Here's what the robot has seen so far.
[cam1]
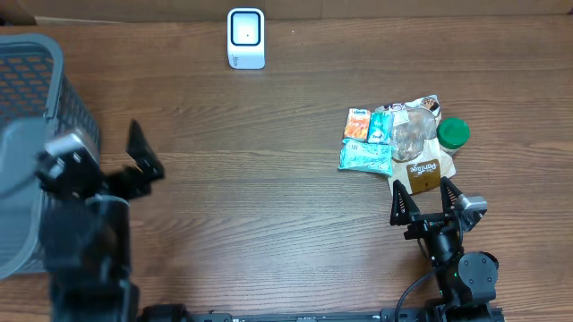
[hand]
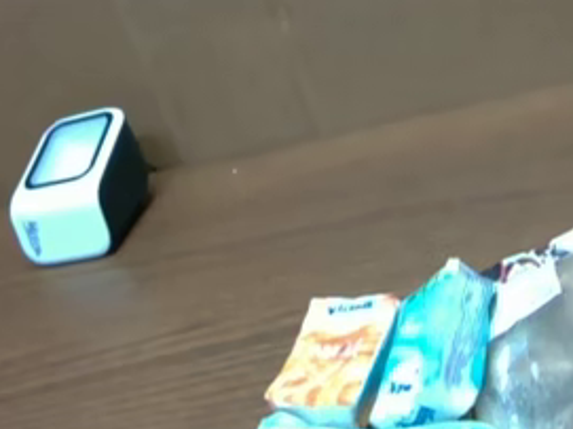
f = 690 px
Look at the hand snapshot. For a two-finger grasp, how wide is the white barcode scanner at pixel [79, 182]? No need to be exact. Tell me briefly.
It measures about 0.13 metres.
